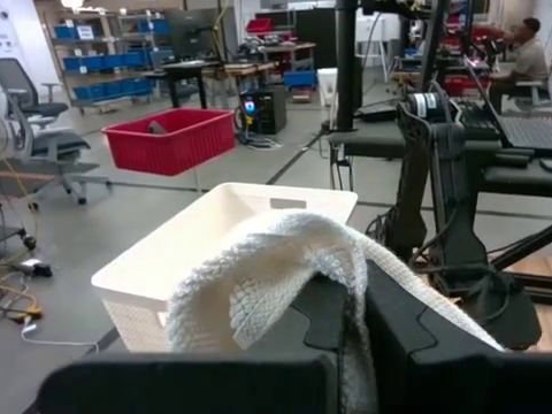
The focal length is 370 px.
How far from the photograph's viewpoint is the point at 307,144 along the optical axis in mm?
4353

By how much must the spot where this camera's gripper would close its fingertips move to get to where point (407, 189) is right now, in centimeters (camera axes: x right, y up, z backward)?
(21.6, 5.2, -54.3)

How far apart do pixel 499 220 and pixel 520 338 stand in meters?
2.510

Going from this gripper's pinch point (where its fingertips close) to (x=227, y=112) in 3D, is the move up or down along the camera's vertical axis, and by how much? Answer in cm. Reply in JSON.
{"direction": "up", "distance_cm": 55.6}

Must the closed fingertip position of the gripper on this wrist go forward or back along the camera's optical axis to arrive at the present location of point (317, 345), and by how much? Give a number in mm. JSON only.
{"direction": "back", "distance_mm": 49}

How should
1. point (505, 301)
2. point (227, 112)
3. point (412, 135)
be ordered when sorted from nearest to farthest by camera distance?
point (505, 301) < point (412, 135) < point (227, 112)

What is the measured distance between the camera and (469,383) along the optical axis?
3.8 cm

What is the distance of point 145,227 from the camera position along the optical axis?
2.962 m

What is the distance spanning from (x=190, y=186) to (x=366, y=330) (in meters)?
3.653

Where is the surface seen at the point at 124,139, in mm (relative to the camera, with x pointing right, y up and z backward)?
(-722, 324, -1877)

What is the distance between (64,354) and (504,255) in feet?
6.378

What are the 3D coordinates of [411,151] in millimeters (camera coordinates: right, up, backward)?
(225, 93, -599)

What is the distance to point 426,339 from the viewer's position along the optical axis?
59mm

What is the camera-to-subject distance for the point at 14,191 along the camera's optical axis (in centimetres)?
345.5

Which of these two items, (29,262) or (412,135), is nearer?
(412,135)

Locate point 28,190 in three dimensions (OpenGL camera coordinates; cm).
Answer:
(-212.0, 14.3, -342.2)

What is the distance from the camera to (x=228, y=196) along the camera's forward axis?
2.594 ft

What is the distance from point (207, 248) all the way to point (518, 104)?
349.4 cm

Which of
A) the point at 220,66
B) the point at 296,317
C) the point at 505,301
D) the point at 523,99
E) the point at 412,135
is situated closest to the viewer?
the point at 296,317

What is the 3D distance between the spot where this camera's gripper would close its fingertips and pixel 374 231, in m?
0.777

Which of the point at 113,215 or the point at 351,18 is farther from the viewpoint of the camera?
the point at 113,215

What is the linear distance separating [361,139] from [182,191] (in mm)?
2764

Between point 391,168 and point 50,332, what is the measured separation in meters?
3.021

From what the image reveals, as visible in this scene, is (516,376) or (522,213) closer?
(516,376)

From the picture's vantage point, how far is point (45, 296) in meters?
2.287

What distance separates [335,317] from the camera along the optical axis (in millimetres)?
68

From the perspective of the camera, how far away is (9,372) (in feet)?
5.892
